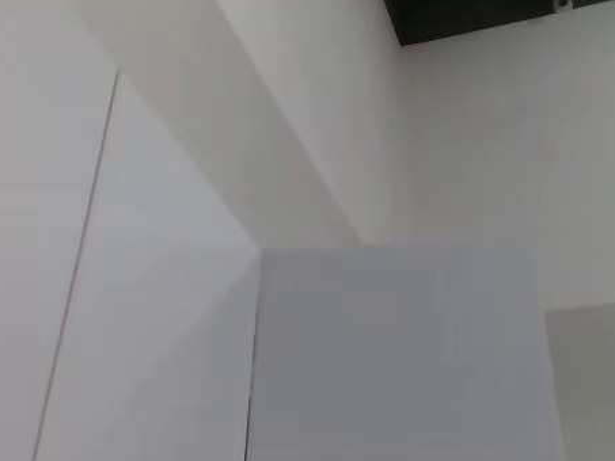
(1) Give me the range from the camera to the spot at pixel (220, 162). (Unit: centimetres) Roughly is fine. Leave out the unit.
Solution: 125
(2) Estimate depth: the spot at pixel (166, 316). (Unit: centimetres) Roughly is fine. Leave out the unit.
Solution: 92
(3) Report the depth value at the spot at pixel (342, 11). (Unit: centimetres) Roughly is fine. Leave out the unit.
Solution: 209
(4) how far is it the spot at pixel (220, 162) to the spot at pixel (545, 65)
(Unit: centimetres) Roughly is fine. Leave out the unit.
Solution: 158
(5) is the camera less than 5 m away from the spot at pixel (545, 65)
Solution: Yes
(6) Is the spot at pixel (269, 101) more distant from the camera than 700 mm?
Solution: Yes
